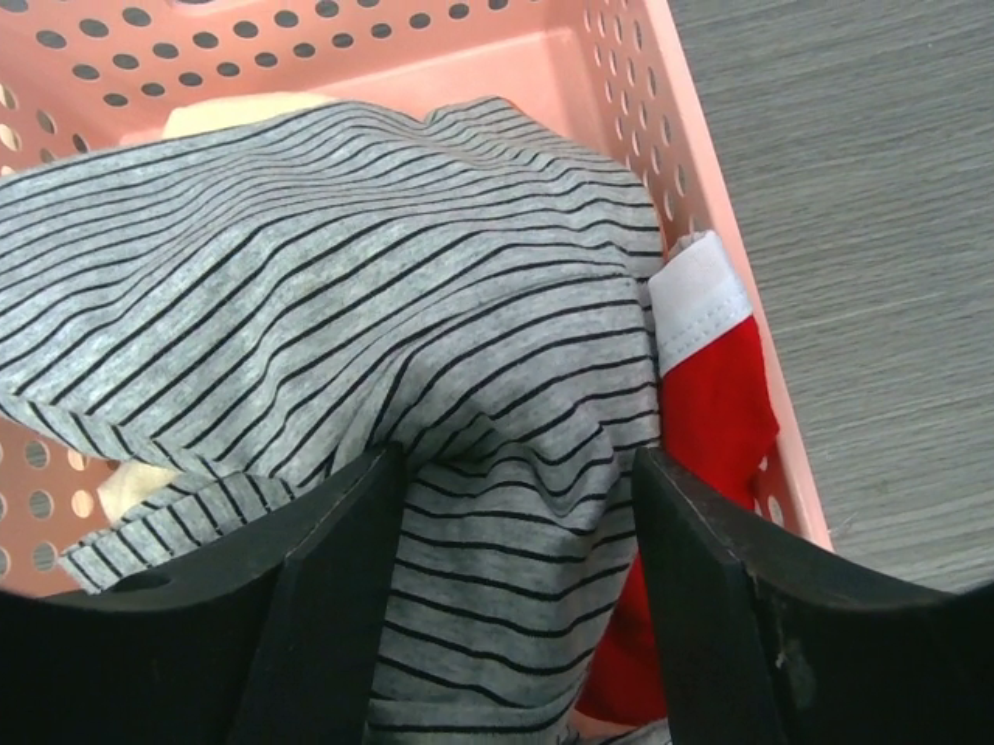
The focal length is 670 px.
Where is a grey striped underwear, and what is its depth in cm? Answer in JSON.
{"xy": [331, 280], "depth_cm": 14.0}
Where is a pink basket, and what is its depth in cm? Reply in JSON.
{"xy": [578, 58], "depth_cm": 25.9}
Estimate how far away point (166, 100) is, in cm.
25.4
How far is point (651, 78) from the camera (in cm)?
18.6
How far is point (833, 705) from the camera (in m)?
0.057
